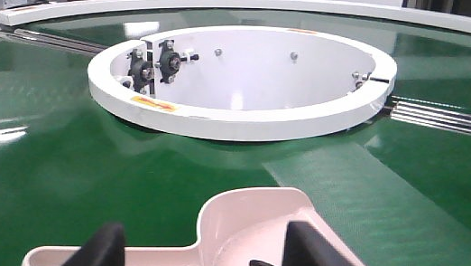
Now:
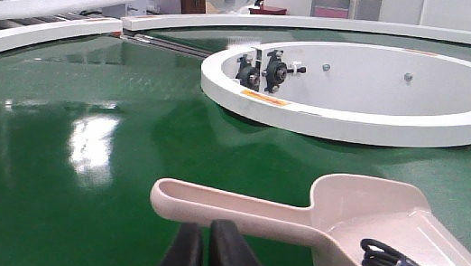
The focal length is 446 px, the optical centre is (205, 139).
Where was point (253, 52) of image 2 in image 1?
[143, 46]
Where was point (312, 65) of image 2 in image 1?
[204, 51]
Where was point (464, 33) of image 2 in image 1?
[341, 3]
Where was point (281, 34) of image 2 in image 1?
[172, 16]
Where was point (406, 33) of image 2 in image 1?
[291, 8]
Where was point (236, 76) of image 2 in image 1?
[128, 73]
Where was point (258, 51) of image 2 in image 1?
[148, 43]
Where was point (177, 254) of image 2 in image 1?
moved
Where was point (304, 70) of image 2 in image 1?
[197, 57]
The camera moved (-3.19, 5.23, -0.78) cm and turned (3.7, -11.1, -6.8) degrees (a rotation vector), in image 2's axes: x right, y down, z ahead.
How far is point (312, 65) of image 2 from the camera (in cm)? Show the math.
Match in image 1: (204, 51)
Lens distortion: small
Without the rotation = (204, 51) rotated by (-3.7, 11.1, 6.8) degrees = (300, 85)
Parallax in y = 85 - 65 = 20 px
Pixels from centre = 85 - 139 = -54 px
Depth = (focal length * move down - pixels from centre * move ahead) / parallax = (446 * 5.23 - (-54) * (-0.78)) / 20 = (2332.58 - 42.12) / 20 = 2290.46 / 20 = 114.5 cm
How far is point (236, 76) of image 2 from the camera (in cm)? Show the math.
Match in image 1: (128, 73)
Lens distortion: small
Without the rotation = (128, 73) rotated by (-3.7, 11.1, 6.8) degrees = (222, 99)
Parallax in y = 99 - 76 = 23 px
Pixels from centre = 99 - 139 = -40 px
Depth = (focal length * move down - pixels from centre * move ahead) / parallax = (446 * 5.23 - (-40) * (-0.78)) / 23 = (2332.58 - 31.2) / 23 = 2301.38 / 23 = 100.1 cm
